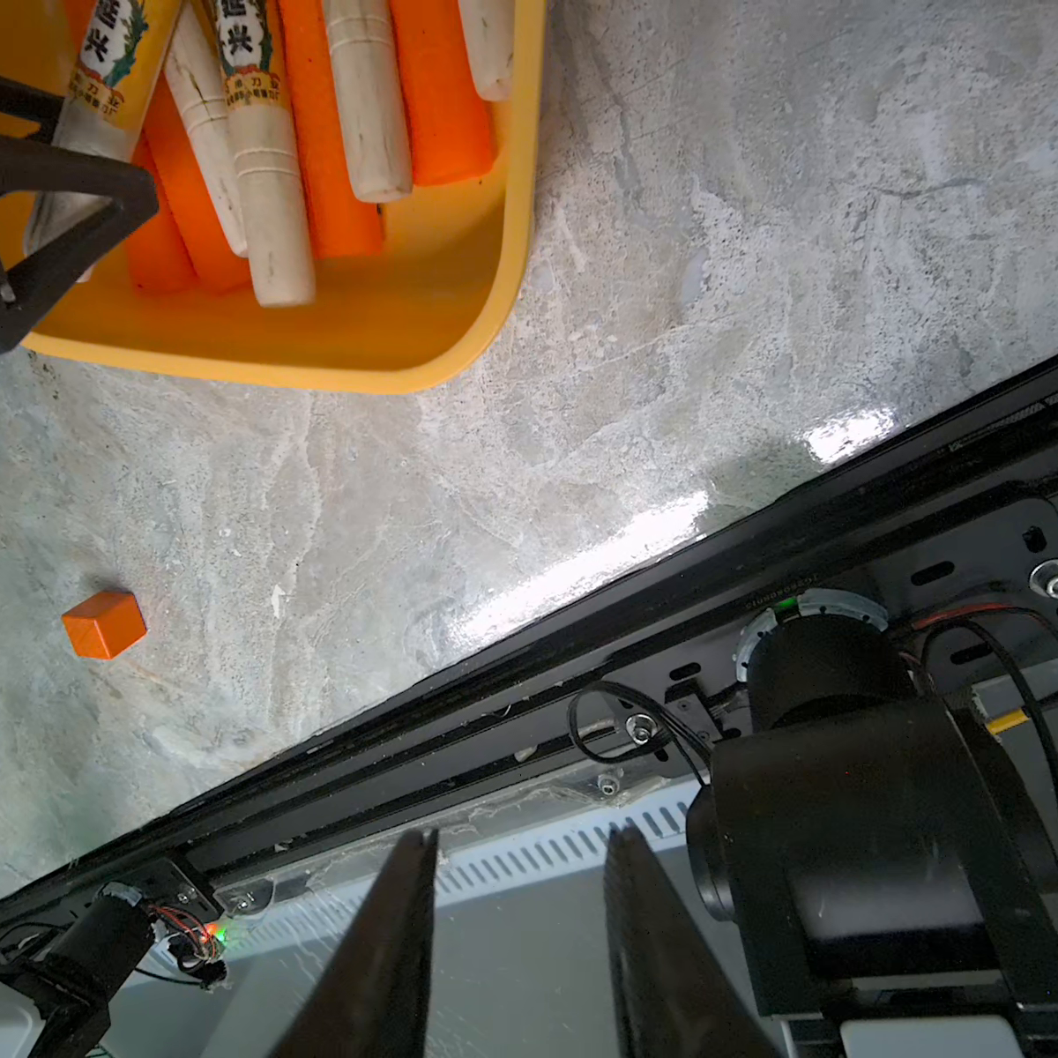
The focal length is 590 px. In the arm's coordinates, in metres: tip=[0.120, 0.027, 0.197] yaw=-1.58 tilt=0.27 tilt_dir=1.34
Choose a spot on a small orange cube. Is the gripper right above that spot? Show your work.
Small orange cube: pixel (108, 626)
Spot straight below the gripper: (624, 466)
Error right in the picture ≈ -0.307 m
Error up in the picture ≈ -0.119 m
Picture right, in the arm's axes = (cos(yaw), sin(yaw)) = (cos(-1.58), sin(-1.58)) = (-0.009, -1.000)
Picture up, in the arm's axes = (-sin(yaw), cos(yaw)) = (1.000, -0.009)
Move = error right · picture right + error up · picture up = -0.307 · (-0.009, -1.000) + (-0.119) · (1.000, -0.009) = (-0.116, 0.308) m
Goal = tip + move = (0.120, 0.027) + (-0.116, 0.308) = (0.004, 0.335) m
Length of the move = √((-0.116)² + 0.308²) = 0.329 m
Lined up (within 0.02 m)? 0.329 ≥ 0.02, so no
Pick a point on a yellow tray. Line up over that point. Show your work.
Yellow tray: pixel (466, 255)
Spot straight below the gripper: (624, 466)
Error right in the picture ≈ -0.071 m
Error up in the picture ≈ 0.082 m
Picture right, in the arm's axes = (cos(yaw), sin(yaw)) = (cos(-1.58), sin(-1.58)) = (-0.009, -1.000)
Picture up, in the arm's axes = (-sin(yaw), cos(yaw)) = (1.000, -0.009)
Move = error right · picture right + error up · picture up = -0.071 · (-0.009, -1.000) + 0.082 · (1.000, -0.009) = (0.083, 0.070) m
Goal = tip + move = (0.120, 0.027) + (0.083, 0.070) = (0.203, 0.097) m
Length of the move = √(0.083² + 0.070²) = 0.109 m
Lined up before moving (within 0.02 m)? 0.109 ≥ 0.02, so no
